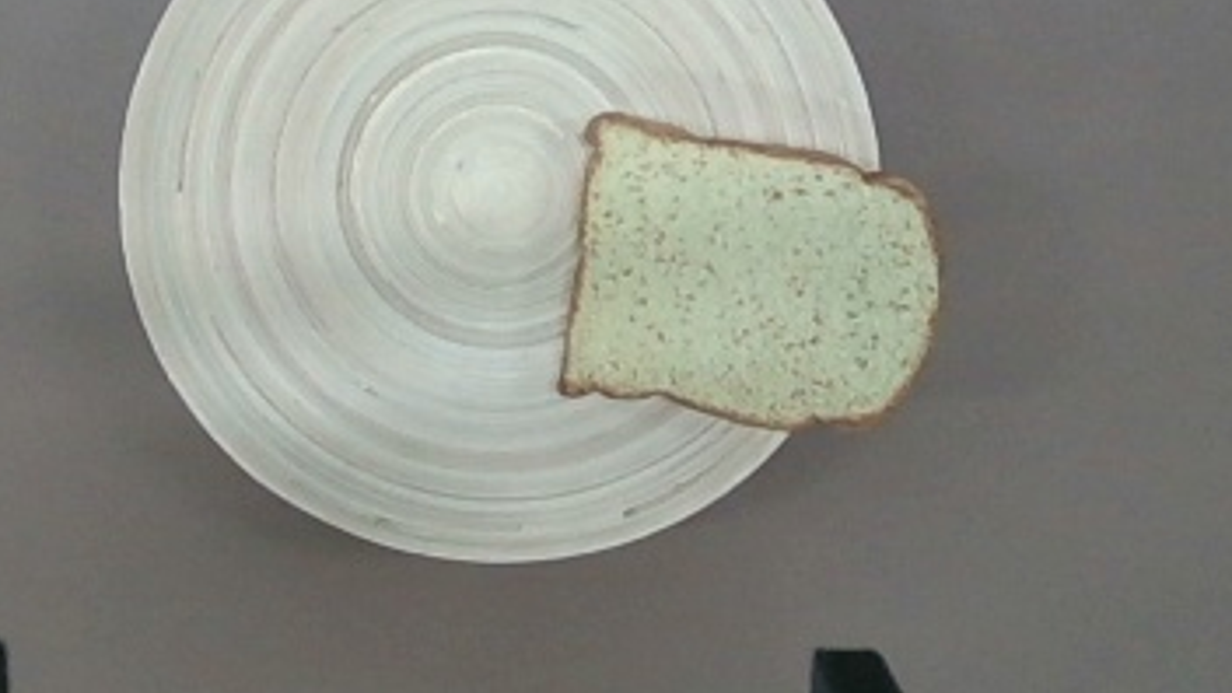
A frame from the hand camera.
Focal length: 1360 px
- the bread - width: 13.8 cm
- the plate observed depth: 56.5 cm
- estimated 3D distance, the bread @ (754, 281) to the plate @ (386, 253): 15.1 cm
